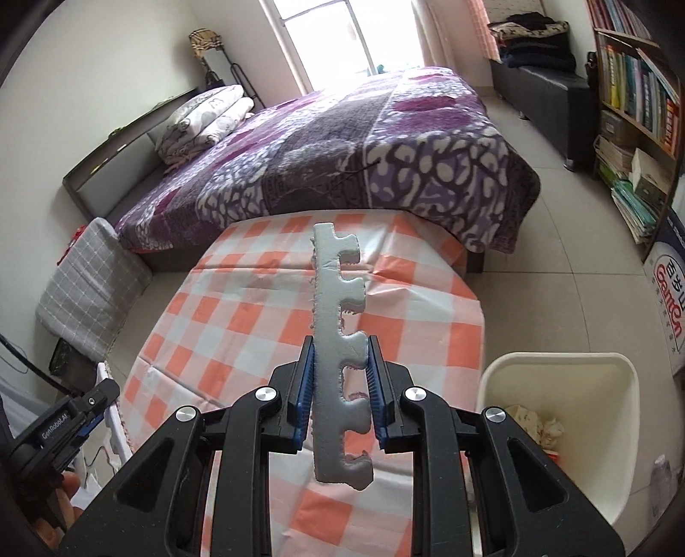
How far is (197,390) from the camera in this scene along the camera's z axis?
13.34 inches

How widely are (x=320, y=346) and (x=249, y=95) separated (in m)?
2.992

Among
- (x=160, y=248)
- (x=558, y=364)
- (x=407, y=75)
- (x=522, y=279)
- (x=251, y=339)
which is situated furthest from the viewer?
(x=407, y=75)

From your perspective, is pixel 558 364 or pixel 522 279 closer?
pixel 558 364

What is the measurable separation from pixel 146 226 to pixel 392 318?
43.95 inches

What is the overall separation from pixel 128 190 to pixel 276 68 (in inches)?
70.85

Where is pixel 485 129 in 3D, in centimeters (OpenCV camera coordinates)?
(28.5, -30.1, 40.9)

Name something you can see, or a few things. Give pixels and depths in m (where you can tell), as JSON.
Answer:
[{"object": "bookshelf", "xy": [633, 94]}, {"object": "white trash bin", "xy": [557, 376], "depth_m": 0.219}]

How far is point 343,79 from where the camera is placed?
2.033 m

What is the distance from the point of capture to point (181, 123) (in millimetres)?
1215

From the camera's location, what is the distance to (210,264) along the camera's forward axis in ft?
1.766

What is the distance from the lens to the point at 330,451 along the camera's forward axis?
3.55 inches

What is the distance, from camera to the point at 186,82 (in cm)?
158.3

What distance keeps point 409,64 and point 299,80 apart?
1.076m

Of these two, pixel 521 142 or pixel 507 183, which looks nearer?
pixel 507 183

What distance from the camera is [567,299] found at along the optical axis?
0.475 m

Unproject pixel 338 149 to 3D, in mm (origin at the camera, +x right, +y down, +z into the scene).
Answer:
(-8, -275, 511)

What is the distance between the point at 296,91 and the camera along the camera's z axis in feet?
6.951
